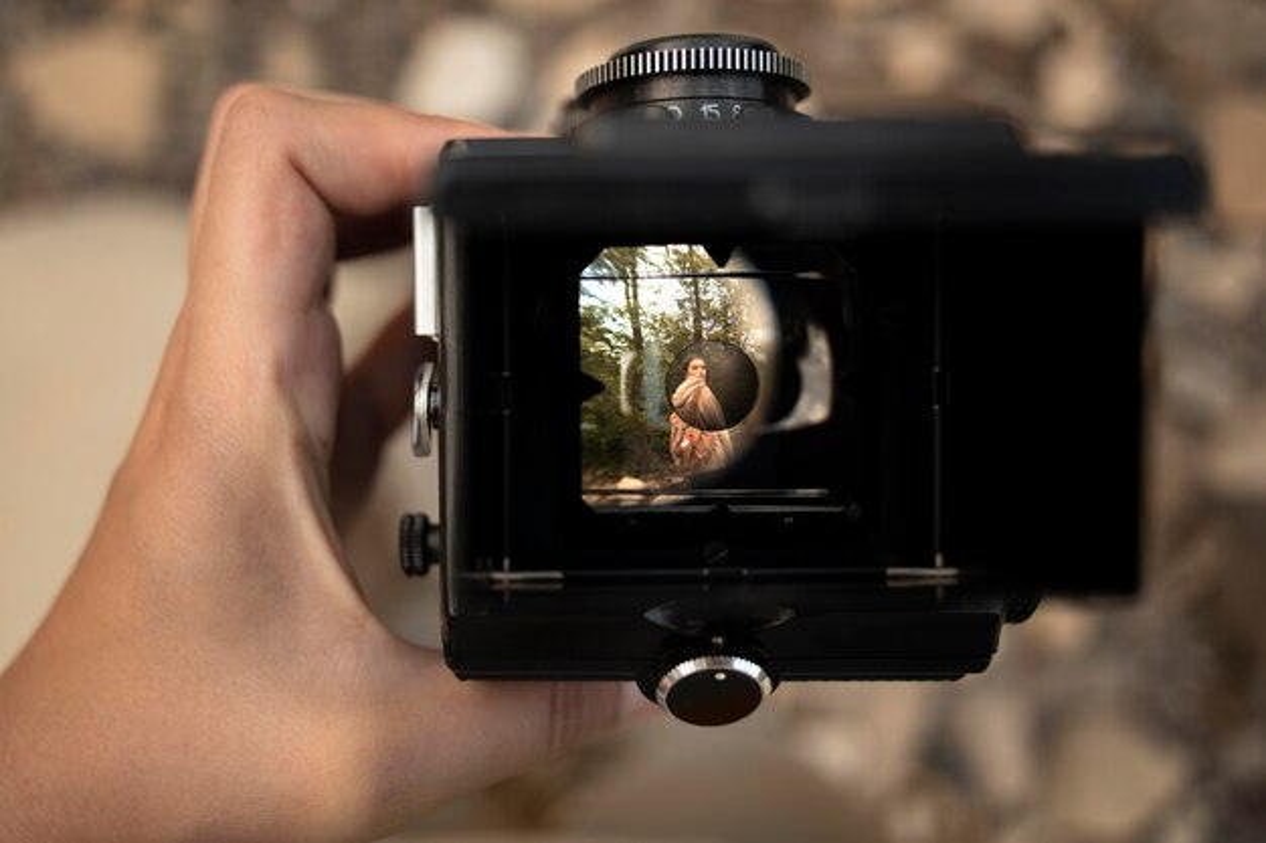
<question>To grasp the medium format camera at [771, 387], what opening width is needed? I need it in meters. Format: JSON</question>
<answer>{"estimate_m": 0.102}</answer>
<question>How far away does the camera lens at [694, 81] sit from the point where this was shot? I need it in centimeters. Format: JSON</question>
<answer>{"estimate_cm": 31.1}</answer>
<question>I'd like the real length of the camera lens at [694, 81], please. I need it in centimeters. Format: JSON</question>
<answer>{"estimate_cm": 3.7}</answer>
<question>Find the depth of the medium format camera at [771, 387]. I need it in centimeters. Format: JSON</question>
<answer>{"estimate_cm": 30.6}</answer>
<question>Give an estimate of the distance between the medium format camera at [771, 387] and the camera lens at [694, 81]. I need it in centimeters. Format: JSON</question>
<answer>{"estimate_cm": 5.1}</answer>
